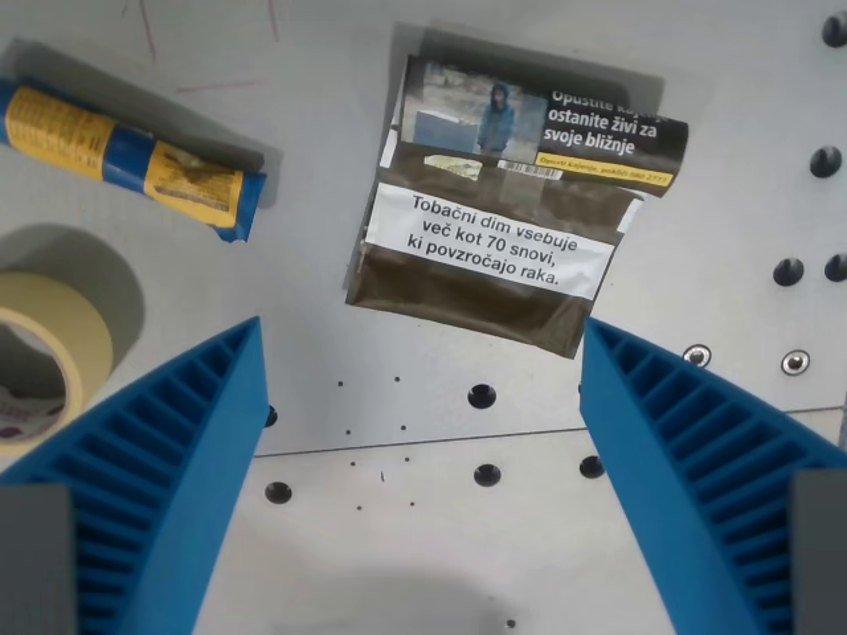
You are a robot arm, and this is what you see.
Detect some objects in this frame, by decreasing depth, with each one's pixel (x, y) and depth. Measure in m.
- brown tobacco pouch: [457, 218]; 0.451 m
- masking tape roll: [62, 323]; 0.442 m
- blue and yellow tube: [37, 123]; 0.399 m

